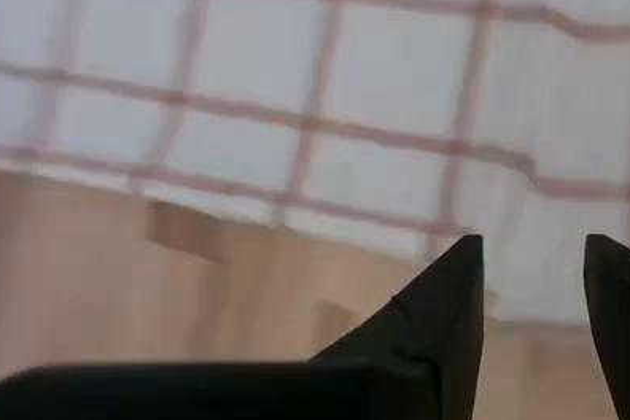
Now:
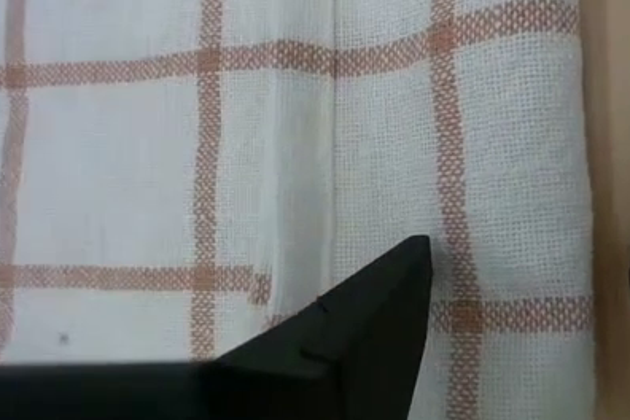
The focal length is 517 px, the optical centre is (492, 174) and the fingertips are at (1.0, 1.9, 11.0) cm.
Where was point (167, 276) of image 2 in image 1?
[431, 142]
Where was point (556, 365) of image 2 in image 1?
out of view
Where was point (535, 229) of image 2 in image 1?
out of view
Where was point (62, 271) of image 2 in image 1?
[355, 127]
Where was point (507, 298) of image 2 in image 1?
out of view
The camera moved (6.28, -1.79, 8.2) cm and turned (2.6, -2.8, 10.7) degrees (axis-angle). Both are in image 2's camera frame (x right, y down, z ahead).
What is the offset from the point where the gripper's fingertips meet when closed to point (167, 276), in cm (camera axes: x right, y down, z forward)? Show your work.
In image 1: (431, 142)
Lens distortion: small
Corrected for the turn = (431, 142) rotated by (-2.6, 2.8, -10.7) degrees = (454, 175)
Shift in x = 454 - 167 = 287 px
Pixels from centre = 454 - 492 = -38 px
Depth = (focal length * move right - pixels from centre * move ahead) / shift = (517 * 6.28 - (-38) * 8.2) / 287 = (3246.76 - (-311.6)) / 287 = 3558.36 / 287 = 12.4 cm
Right of the camera = (x - centre x) * depth / focal length = (167 - 492) * 12.4 / 517 = -7.8 cm
Down from the camera = (y - centre y) * depth / focal length = (276 - 174) * 12.4 / 517 = 2.4 cm
From the fingertips = (right, down, depth) - fingertips = (-7.8, 2.4, 12.4) - (1.0, 1.9, 11.0) = (-8.8, 0.5, 1.4) cm
Would the fingertips close on that exact spot? no
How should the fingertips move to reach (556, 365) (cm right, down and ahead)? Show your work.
In image 1: out of view, so can't triangulate
Depth: about 10.4 cm
Right of the camera = (x - centre x) * depth / focal length = (556 - 492) * 10.4 / 517 = 1.3 cm
Down from the camera = (y - centre y) * depth / focal length = (365 - 174) * 10.4 / 517 = 3.8 cm
From the fingertips = (right, down, depth) - fingertips = (1.3, 3.8, 10.4) - (1.0, 1.9, 11.0) = (0.3, 1.9, -0.6) cm
Would the fingertips close on that exact spot? maybe
